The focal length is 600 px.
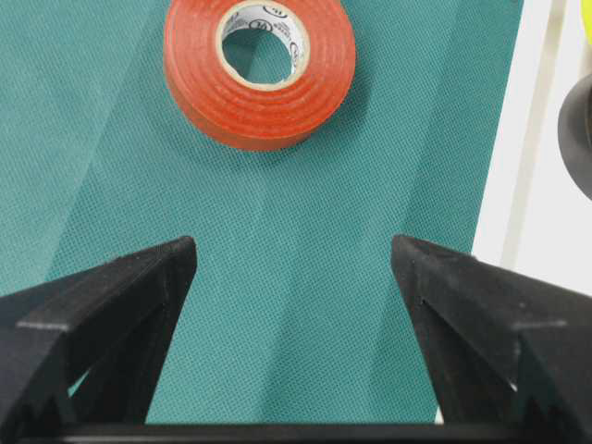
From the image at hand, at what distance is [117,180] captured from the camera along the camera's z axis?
22.4cm

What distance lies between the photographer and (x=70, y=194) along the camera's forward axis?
0.722 ft

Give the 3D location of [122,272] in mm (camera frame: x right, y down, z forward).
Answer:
(-33, 8, 117)

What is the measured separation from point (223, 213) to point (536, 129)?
0.480 ft

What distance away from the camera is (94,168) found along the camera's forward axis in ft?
0.733

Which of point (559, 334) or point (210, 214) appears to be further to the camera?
point (210, 214)

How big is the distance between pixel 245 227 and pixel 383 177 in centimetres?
6.2

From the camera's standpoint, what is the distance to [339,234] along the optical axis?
241 millimetres

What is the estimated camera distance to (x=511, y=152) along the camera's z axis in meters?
0.217

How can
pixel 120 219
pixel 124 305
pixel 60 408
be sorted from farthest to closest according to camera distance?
1. pixel 120 219
2. pixel 124 305
3. pixel 60 408

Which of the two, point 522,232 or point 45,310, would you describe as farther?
point 522,232

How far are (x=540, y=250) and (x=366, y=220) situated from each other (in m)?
0.080

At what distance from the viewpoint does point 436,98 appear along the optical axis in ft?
0.852

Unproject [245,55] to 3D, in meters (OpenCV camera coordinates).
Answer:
(-0.019, -0.071, 0.243)

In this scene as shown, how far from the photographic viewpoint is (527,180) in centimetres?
26.4

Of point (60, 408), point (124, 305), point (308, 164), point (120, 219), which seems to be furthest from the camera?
point (308, 164)

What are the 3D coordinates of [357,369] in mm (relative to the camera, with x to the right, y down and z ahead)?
(25, 54, 235)

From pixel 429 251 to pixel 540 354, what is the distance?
5.4 cm

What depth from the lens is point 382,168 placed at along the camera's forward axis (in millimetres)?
250

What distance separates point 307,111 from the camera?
226 mm

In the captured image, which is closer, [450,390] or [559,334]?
[559,334]

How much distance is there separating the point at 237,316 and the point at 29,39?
5.12 inches

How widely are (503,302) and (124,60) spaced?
18.3 centimetres
